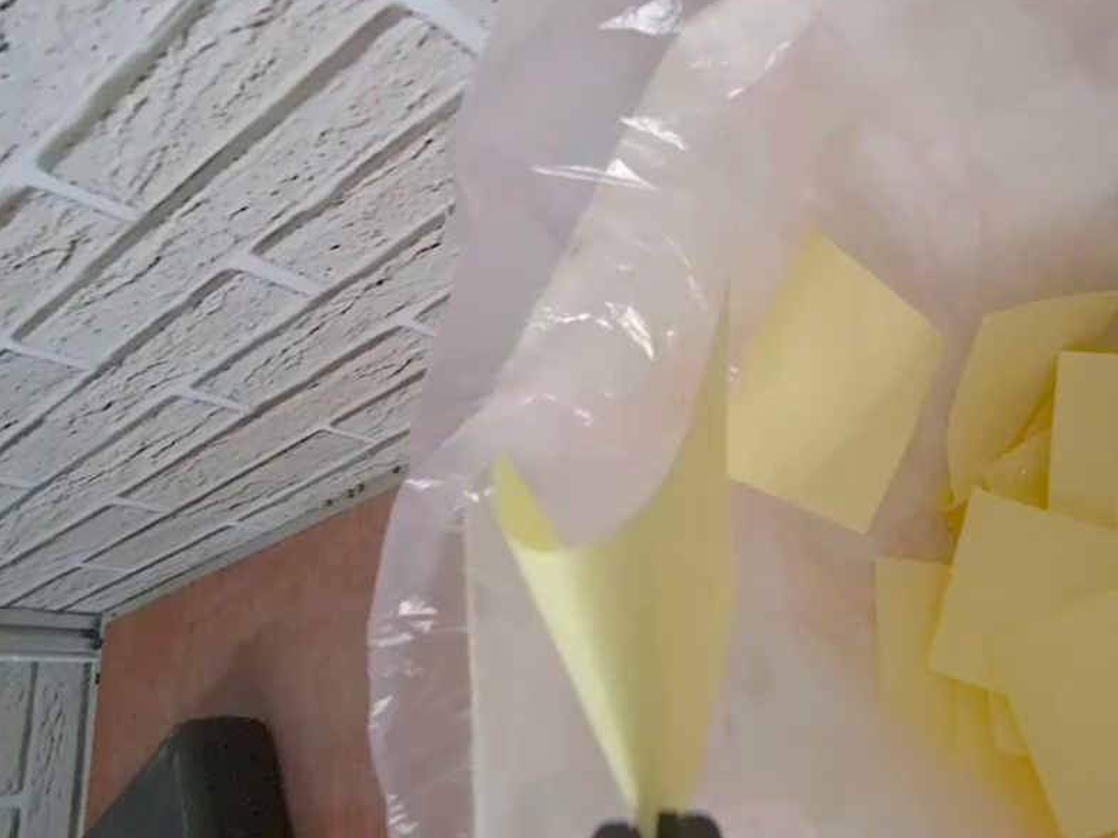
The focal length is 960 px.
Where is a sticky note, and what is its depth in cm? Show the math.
Location: (837, 373)
Edges: (780, 497), (882, 283)
Size in the image = √((882 − 780)² + (497 − 283)²) = 237 px
Actual size ≈ 4.9 cm
Depth = focal length × actual size / size in the image = 960 × 4.9 / 237 = 19.8 cm
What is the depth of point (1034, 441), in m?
0.289
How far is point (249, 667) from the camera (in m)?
0.752
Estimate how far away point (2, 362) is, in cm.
47.9
